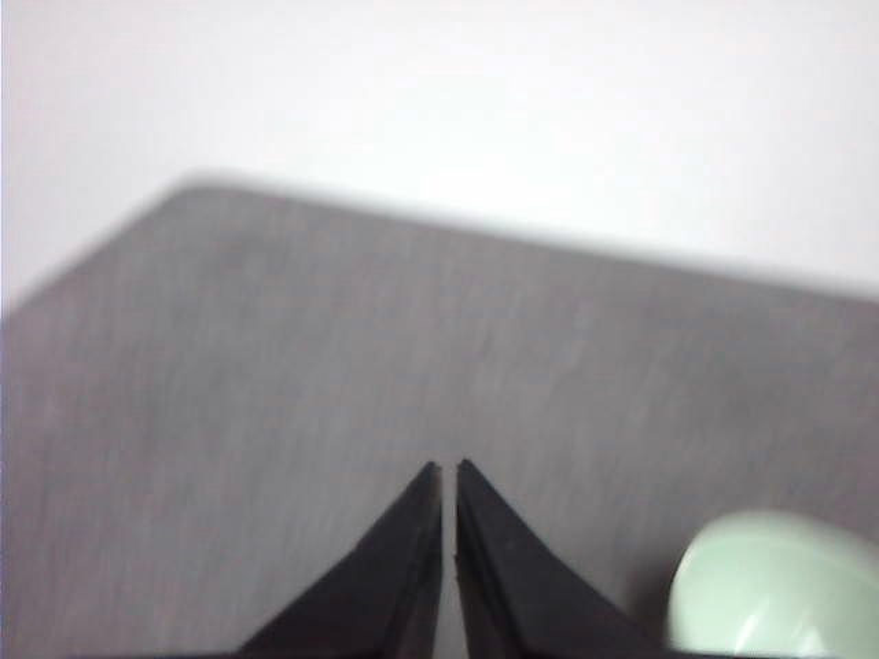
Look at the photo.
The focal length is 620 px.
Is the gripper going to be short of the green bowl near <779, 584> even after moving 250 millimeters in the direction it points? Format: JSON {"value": false}
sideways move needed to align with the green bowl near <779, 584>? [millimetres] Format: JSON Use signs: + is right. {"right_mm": 160}
